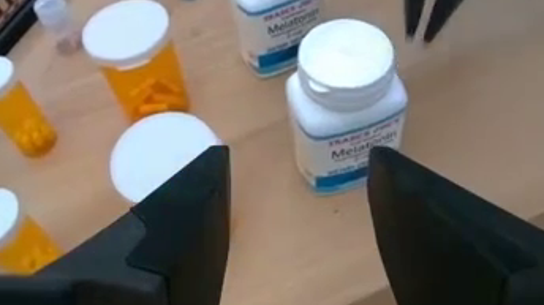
Which way should I push the bottle near (347, 95) to get it closer to the white cap near (160, 144): left or right, from the camera's view? Answer: Left.
Of the white cap near (160, 144) and the bottle near (347, 95), how many sit further left in the photo than the bottle near (347, 95): one or none? Answer: One.
